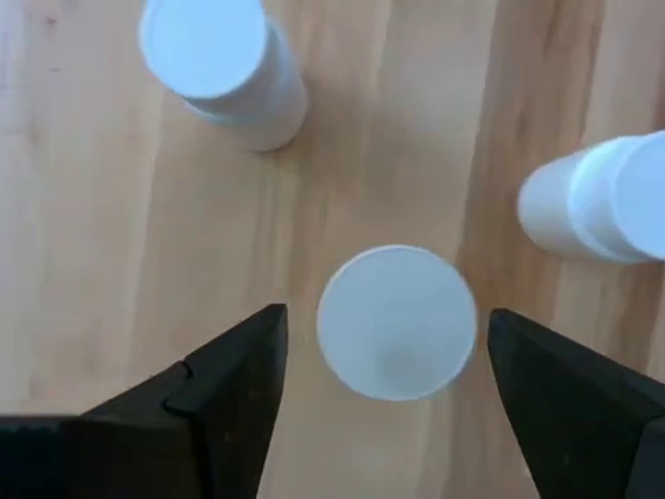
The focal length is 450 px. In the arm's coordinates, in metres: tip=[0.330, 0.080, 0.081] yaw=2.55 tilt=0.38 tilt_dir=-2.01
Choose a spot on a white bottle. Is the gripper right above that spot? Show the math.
White bottle: pixel (636, 201)
Where the gripper would land: (395, 323)
Offset right in the picture ≈ 0.064 m
Offset up in the picture ≈ 0.032 m
Picture right, in the arm's axes = (cos(yaw), sin(yaw)) = (cos(2.55), sin(2.55)) = (-0.830, 0.558)
Picture up, in the arm's axes = (-sin(yaw), cos(yaw)) = (-0.558, -0.830)
Move = offset right × picture right + offset up × picture up = 0.064 × (-0.830, 0.558) + 0.032 × (-0.558, -0.830) = (-0.071, 0.009) m
Target = tip + move = (0.330, 0.080) + (-0.071, 0.009) = (0.259, 0.089) m
Distance to move = √((-0.071)² + 0.009²) = 0.072 m
Lined up (within 0.02 m)? 0.072 ≥ 0.02, so no
